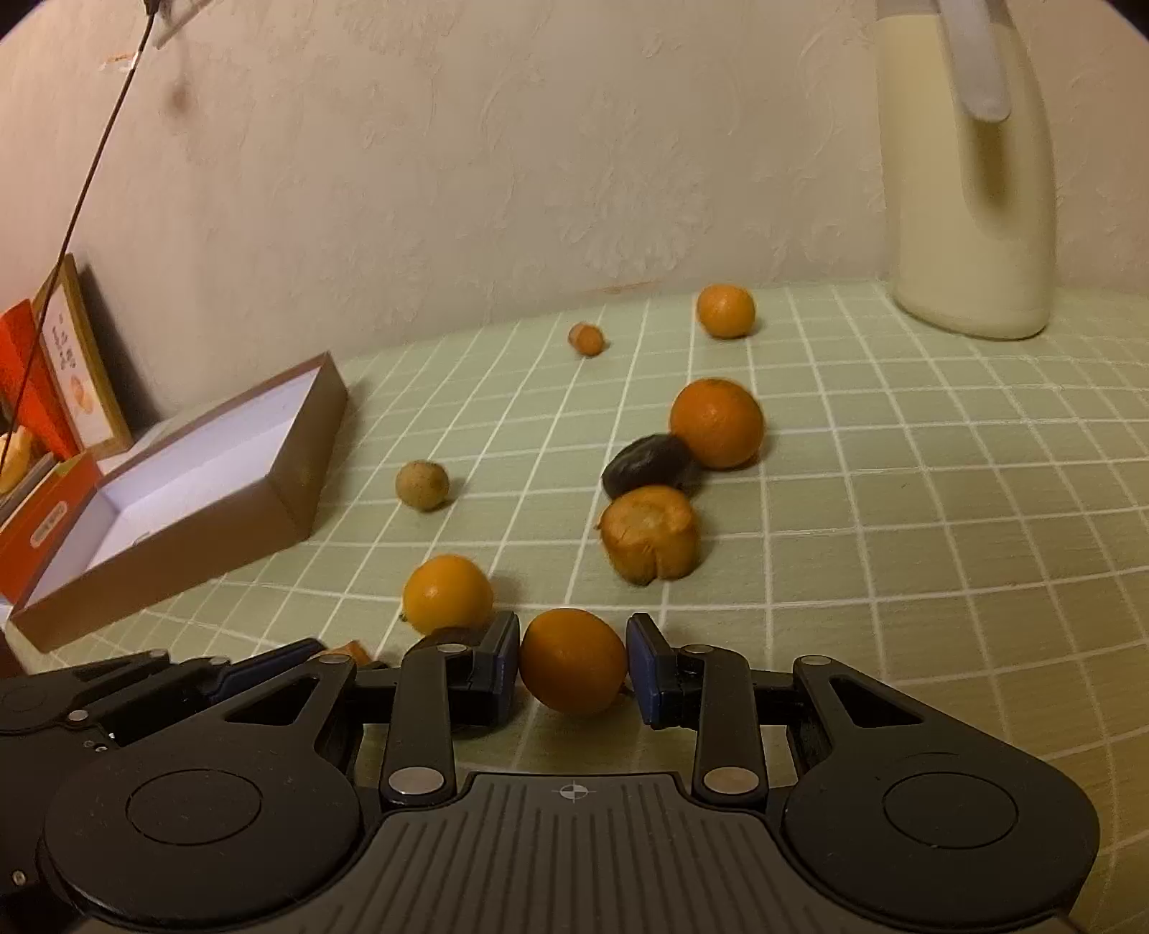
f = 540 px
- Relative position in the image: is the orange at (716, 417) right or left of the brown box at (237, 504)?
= right
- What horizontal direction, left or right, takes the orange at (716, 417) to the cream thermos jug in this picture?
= right
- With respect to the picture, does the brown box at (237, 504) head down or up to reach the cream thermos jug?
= up
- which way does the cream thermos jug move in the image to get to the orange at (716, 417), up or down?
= down
